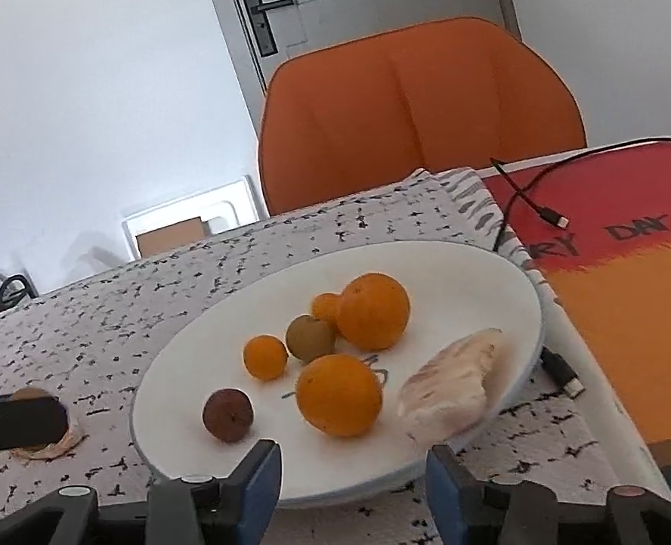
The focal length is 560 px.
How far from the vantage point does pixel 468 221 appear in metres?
0.436

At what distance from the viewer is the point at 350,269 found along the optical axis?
35.4 centimetres

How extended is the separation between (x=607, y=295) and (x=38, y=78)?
6.226 feet

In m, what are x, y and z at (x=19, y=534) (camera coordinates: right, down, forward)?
(-0.050, 0.040, 0.071)

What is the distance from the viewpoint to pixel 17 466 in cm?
31.2

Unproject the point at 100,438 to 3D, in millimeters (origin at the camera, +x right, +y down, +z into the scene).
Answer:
(-146, 99, 316)

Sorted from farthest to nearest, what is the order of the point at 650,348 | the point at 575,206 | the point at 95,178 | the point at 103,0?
the point at 95,178 → the point at 103,0 → the point at 575,206 → the point at 650,348

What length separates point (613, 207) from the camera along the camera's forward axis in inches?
16.32

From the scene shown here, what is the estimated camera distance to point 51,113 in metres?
1.697

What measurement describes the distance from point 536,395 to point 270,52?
1621 millimetres

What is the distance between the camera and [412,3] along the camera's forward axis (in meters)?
1.604

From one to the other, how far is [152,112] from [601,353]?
172.5cm

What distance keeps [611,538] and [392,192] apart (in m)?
0.507

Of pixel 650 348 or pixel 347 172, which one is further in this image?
pixel 347 172

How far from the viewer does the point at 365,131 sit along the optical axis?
0.817m

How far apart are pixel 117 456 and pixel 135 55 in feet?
5.430

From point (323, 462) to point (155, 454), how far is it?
2.97 inches

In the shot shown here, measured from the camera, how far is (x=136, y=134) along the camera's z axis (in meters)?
1.750

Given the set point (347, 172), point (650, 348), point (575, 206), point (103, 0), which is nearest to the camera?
point (650, 348)

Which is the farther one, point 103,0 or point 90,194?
point 90,194

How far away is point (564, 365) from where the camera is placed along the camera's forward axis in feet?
0.811

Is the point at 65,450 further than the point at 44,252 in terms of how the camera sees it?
No

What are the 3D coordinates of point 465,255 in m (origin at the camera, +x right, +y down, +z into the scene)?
(0.072, -0.010, 0.310)
